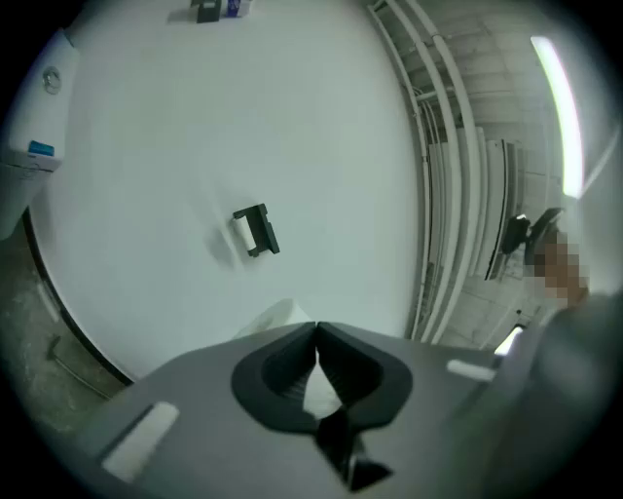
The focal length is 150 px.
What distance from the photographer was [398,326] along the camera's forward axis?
1.625 m

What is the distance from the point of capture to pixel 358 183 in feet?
2.351

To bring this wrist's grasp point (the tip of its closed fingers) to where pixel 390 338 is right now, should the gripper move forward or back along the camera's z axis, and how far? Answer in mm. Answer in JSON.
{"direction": "back", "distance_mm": 38}

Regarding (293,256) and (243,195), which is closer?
(243,195)

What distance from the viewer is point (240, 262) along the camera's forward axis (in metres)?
0.512

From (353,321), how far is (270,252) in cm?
82.1

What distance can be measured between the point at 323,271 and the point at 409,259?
3.364 feet

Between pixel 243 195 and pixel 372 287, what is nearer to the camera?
pixel 243 195

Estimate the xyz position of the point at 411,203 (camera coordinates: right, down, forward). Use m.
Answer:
(0.822, -0.391, 1.067)

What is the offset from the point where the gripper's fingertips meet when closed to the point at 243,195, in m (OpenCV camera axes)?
(-0.247, -0.242, 0.353)

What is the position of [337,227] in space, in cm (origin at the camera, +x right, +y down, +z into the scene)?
(11.9, -10.9, 70.8)

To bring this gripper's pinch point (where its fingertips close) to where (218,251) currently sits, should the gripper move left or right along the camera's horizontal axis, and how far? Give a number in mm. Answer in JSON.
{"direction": "left", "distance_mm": 339}

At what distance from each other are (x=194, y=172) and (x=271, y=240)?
1.119ft

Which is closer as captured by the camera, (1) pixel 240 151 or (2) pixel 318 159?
(1) pixel 240 151

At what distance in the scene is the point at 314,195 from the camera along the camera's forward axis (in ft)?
1.982

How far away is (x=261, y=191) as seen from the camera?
1.609ft

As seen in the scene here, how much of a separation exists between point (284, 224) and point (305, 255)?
170 mm

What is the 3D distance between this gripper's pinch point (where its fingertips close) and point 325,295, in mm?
699

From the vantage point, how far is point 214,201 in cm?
42.1

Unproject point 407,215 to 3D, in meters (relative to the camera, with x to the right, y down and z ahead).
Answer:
(0.773, -0.278, 1.068)

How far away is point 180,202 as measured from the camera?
0.365 metres

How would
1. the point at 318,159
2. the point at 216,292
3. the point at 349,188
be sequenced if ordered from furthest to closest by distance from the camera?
1. the point at 349,188
2. the point at 318,159
3. the point at 216,292

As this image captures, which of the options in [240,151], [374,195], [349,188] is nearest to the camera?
[240,151]

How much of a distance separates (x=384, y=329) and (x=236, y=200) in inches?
68.05

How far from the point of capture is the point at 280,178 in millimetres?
513

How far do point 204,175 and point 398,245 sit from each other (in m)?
1.264

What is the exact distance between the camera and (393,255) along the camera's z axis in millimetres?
1073
